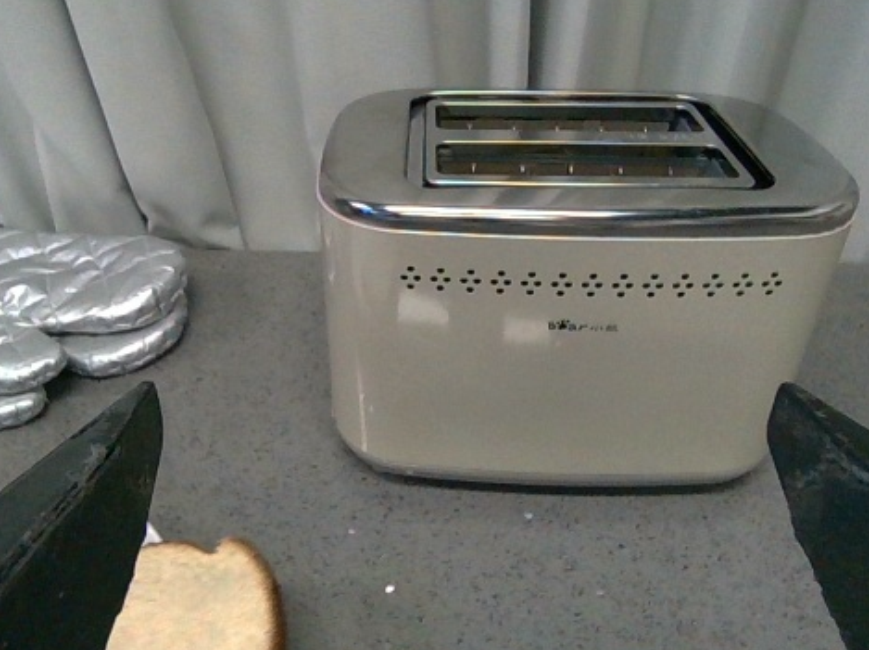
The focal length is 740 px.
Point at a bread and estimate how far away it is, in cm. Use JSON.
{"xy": [201, 612], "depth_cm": 32.2}
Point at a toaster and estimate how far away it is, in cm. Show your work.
Location: (577, 282)
Endpoints: (325, 284), (823, 292)
Span in the image = sqrt((823 - 325)^2 + (292 - 284)^2) = 498 px
Actual span: about 23.0 cm
Distance = focal length * actual span / span in the image = 740 * 23.0 / 498 = 34.2 cm
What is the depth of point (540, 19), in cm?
53.8
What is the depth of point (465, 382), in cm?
36.1
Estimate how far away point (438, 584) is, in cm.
36.1
